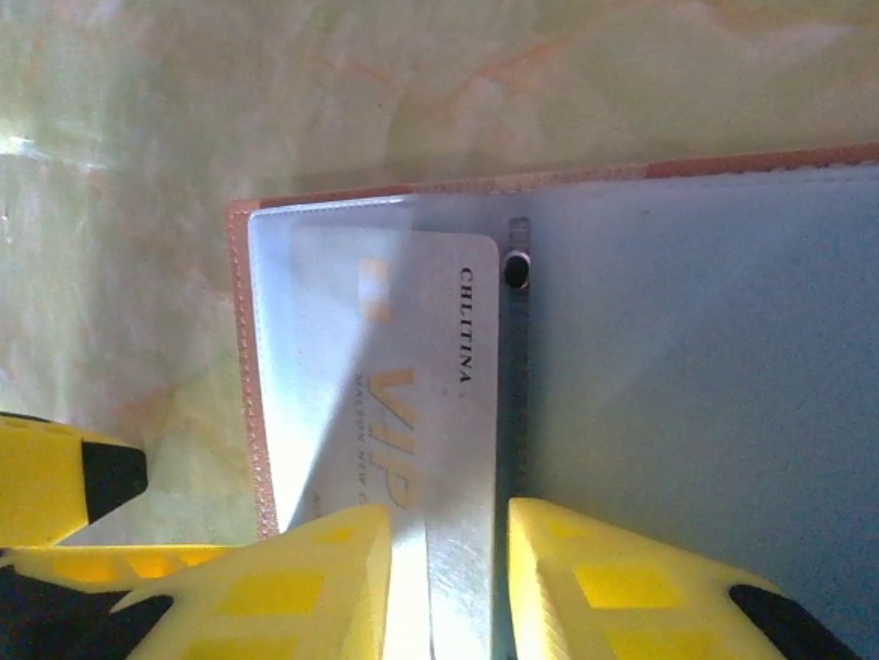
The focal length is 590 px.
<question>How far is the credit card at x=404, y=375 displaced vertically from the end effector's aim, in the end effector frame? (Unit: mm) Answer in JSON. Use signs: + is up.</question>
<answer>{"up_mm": 17}</answer>
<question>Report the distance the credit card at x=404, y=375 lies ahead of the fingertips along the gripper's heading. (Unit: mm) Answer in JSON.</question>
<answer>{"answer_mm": 20}</answer>
